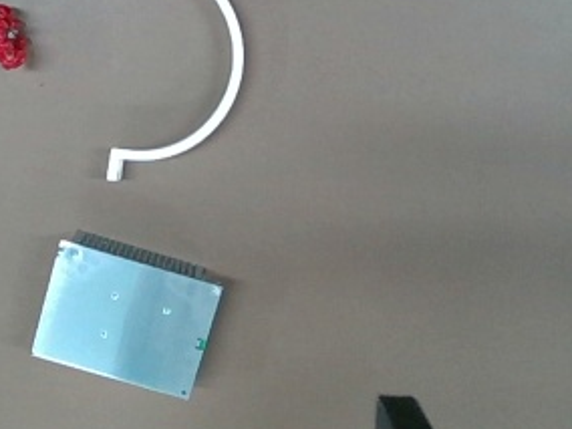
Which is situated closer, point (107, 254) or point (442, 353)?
point (107, 254)

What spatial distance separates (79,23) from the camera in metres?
0.586

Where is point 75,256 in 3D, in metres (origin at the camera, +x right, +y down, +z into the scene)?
(-0.163, 0.033, 0.593)

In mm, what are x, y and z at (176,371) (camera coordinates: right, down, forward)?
(-88, 122, 620)

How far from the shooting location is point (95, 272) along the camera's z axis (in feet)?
1.958

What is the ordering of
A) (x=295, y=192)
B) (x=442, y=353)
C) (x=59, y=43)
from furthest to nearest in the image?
1. (x=442, y=353)
2. (x=295, y=192)
3. (x=59, y=43)

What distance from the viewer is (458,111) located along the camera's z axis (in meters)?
0.625

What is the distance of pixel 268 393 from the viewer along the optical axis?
667 mm

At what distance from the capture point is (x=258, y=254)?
0.639 m

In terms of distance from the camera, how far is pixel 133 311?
0.606 metres

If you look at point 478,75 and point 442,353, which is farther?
point 442,353

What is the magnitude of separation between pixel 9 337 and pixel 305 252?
0.256 metres

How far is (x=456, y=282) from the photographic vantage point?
25.90 inches

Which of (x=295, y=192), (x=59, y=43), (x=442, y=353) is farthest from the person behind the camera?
(x=442, y=353)

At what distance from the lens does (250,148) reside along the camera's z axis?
618 mm

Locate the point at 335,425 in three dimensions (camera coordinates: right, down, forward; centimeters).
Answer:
(3.9, 17.5, 67.8)

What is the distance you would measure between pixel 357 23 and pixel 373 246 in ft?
0.586

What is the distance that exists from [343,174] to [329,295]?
0.329ft

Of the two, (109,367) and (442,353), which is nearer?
(109,367)

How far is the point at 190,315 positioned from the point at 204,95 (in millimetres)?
171

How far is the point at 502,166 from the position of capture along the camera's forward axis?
2.095 ft

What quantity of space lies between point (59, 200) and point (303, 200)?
0.196m

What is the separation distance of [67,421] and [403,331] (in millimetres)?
291
